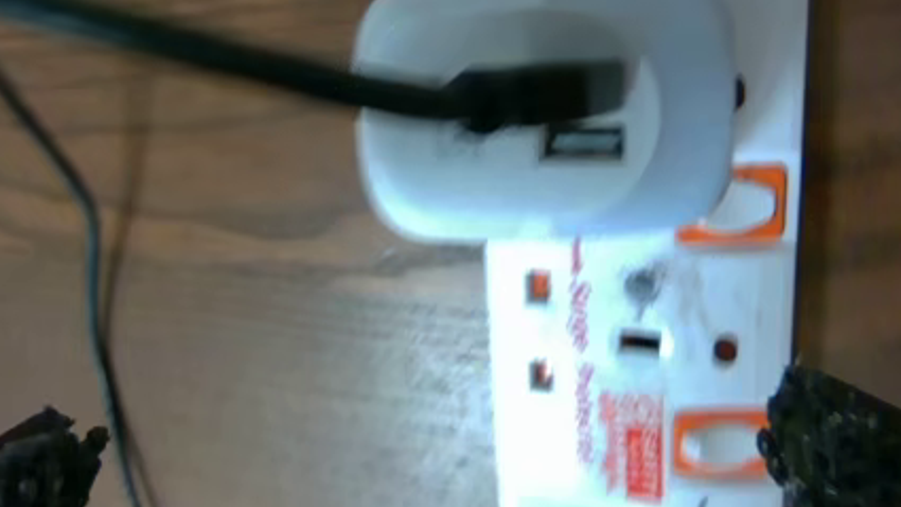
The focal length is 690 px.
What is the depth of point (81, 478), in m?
0.093
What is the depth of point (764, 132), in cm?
13.6
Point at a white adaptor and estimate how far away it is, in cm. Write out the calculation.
Location: (617, 175)
Edge pixels: (359, 29), (728, 29)
Apparent span = 728 - 359 = 369 px
Physical span ≈ 6.3 cm
Distance = focal length × physical span / apparent span = 690 × 6.3 / 369 = 11.8 cm
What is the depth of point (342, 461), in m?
0.232
